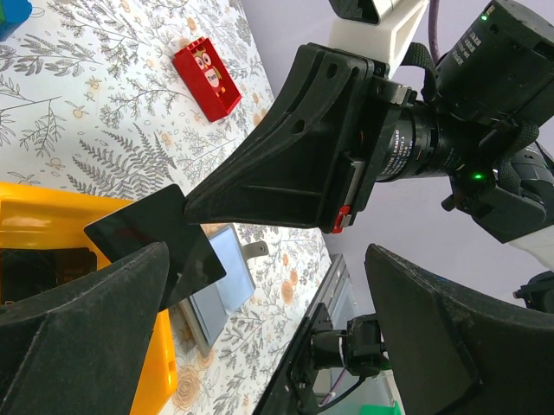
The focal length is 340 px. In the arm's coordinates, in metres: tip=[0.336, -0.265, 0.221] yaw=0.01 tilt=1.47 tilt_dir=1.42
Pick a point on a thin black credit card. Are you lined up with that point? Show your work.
Thin black credit card: at (143, 226)
Spot straight below the gripper: (25, 305)
Offset right in the picture ≈ -0.013 m (as if seen from straight overhead; perspective puts the point's pixel right of the landing spot)
Offset up in the picture ≈ 0.024 m
Picture right, in the arm's axes = (cos(yaw), sin(yaw)) = (cos(0.01), sin(0.01)) = (1.000, 0.010)
Picture up, in the arm's axes = (-sin(yaw), cos(yaw)) = (-0.010, 1.000)
Move = offset right × picture right + offset up × picture up = -0.013 × (1.000, 0.010) + 0.024 × (-0.010, 1.000) = (-0.013, 0.024) m
New position = tip + move = (0.336, -0.265) + (-0.013, 0.024) = (0.323, -0.241) m
Length of the move = √((-0.013)² + 0.024²) = 0.027 m
Lined up (within 0.02 m)? 0.027 ≥ 0.02, so no
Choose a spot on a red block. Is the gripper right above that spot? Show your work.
Red block: at (207, 79)
Spot straight below the gripper: (25, 305)
Offset right in the picture ≈ 0.102 m
Offset up in the picture ≈ 0.314 m
Picture right, in the arm's axes = (cos(yaw), sin(yaw)) = (cos(0.01), sin(0.01)) = (1.000, 0.010)
Picture up, in the arm's axes = (-sin(yaw), cos(yaw)) = (-0.010, 1.000)
Move = offset right × picture right + offset up × picture up = 0.102 × (1.000, 0.010) + 0.314 × (-0.010, 1.000) = (0.099, 0.315) m
New position = tip + move = (0.336, -0.265) + (0.099, 0.315) = (0.435, 0.050) m
Length of the move = √(0.099² + 0.315²) = 0.330 m
Lined up (within 0.02 m)? 0.330 ≥ 0.02, so no
